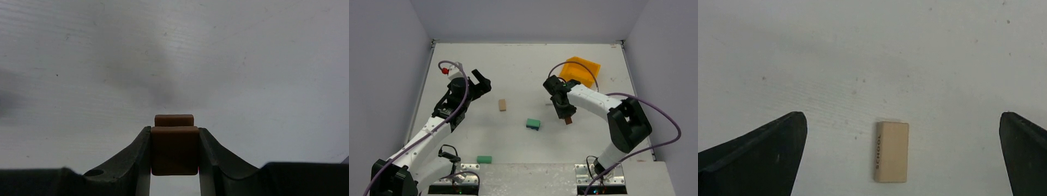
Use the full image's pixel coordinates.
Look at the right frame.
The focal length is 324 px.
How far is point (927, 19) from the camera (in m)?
0.388
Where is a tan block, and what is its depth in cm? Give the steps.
Position in the image: (891, 150)
Edges: (890, 181), (892, 121)
Span in pixels = sqrt((892 - 890)^2 + (181 - 121)^2) = 60 px
Physical span ≈ 5.9 cm
Distance = focal length * physical span / span in pixels = 324 * 5.9 / 60 = 31.9 cm
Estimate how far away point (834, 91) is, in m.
0.317
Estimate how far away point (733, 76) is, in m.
0.277
